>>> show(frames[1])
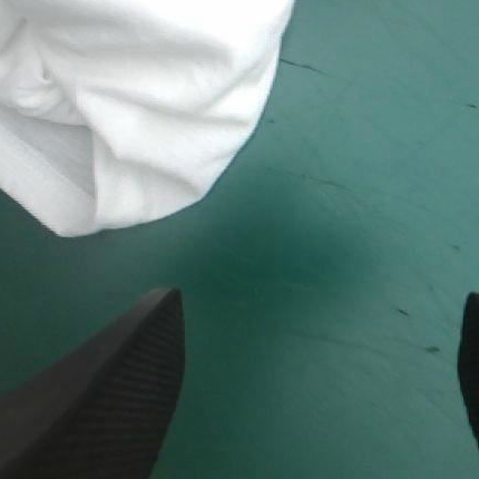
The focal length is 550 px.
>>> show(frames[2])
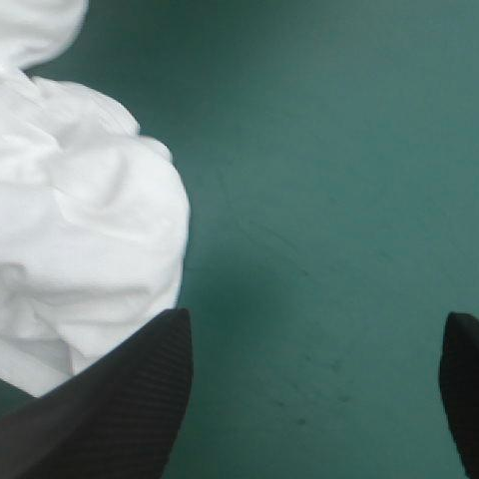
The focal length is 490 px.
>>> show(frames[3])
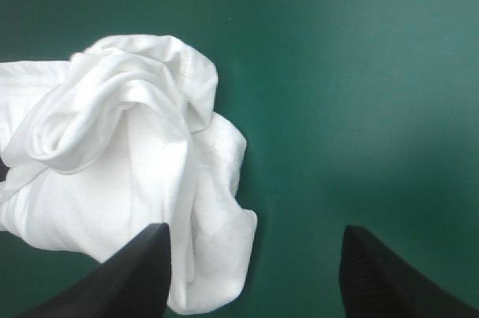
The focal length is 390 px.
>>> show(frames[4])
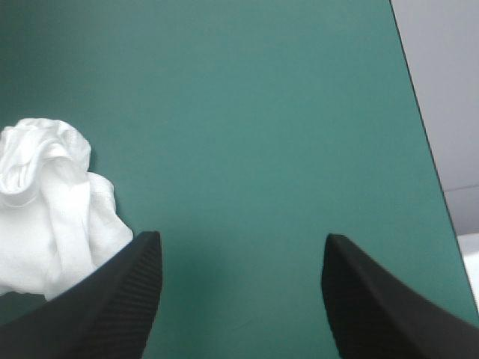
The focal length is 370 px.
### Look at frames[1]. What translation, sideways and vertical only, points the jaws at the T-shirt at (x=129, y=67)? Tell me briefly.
Adjust 0.061 m left and 0.046 m up.

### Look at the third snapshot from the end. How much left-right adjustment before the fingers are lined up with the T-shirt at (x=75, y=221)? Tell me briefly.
Maybe 0.128 m left.

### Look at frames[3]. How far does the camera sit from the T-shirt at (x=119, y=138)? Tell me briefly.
I'd say 0.196 m.

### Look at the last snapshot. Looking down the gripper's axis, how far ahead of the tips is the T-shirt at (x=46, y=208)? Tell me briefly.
0.173 m from the fingertips.

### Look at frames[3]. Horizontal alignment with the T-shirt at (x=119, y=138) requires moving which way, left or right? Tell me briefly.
Confirmed: left.

